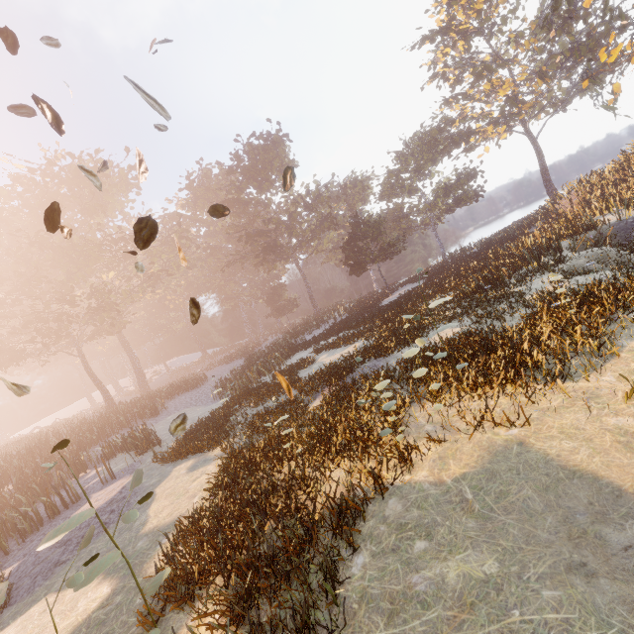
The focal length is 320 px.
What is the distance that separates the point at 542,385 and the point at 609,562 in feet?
10.2

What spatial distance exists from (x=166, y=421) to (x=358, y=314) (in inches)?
688

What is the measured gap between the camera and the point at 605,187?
988 inches

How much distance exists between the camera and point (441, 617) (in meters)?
3.24

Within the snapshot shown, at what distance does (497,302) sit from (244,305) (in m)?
67.2

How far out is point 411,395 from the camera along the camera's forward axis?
26.6ft

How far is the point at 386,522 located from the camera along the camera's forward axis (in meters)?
4.66

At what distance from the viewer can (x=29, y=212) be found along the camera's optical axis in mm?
37094

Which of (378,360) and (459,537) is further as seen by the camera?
(378,360)

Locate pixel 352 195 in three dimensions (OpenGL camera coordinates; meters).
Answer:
(5.97, 20.59, -53.78)

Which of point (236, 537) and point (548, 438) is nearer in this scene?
point (548, 438)

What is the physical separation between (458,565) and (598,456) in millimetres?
2483

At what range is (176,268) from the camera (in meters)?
47.9

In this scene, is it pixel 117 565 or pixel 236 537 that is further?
pixel 117 565

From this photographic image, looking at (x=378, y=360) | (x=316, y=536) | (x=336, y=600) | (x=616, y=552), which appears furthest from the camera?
(x=378, y=360)

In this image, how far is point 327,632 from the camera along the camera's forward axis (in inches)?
140

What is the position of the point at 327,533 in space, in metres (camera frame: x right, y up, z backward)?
(0.16, -3.28, -4.81)

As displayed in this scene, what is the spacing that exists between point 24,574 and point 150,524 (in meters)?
4.19

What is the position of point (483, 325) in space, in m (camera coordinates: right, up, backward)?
(5.68, -0.29, -10.79)

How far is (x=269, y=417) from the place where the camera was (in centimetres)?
1162

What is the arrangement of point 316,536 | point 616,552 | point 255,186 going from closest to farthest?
point 616,552 < point 316,536 < point 255,186

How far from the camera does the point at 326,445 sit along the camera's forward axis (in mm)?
7457

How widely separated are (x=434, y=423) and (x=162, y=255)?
161 ft
